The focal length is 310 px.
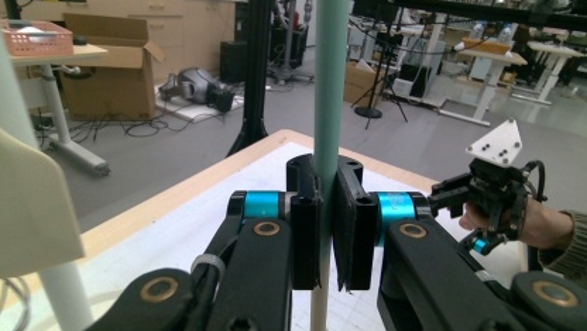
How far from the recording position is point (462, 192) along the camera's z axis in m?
0.408

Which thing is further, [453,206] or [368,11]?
[368,11]

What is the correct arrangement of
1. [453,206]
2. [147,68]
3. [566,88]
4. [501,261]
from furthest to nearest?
[566,88]
[147,68]
[501,261]
[453,206]

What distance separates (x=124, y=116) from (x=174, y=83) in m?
0.511

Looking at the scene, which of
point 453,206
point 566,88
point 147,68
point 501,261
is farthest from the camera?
point 566,88

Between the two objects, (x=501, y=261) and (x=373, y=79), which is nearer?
(x=501, y=261)

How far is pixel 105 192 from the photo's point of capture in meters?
1.477

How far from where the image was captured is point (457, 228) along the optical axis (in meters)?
0.542

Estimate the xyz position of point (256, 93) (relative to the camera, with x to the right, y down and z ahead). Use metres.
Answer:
(-0.183, -0.352, 1.494)

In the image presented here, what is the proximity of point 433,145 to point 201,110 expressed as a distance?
1.893 meters

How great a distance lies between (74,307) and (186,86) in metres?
2.451

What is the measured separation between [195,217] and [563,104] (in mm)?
5697

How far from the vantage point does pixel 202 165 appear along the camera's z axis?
5.898 ft

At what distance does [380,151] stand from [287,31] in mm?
2194

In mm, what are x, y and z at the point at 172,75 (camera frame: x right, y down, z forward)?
(-1027, -769, 2582)

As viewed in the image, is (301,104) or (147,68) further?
(301,104)

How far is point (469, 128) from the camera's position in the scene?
2.954m

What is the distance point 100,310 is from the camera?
1.043 feet

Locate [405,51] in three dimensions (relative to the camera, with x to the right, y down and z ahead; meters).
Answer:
(1.322, -1.349, 3.593)

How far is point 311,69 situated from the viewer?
4183mm

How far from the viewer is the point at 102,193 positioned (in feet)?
4.815

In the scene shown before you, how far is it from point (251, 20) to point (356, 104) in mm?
1939

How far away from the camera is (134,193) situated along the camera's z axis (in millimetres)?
1499
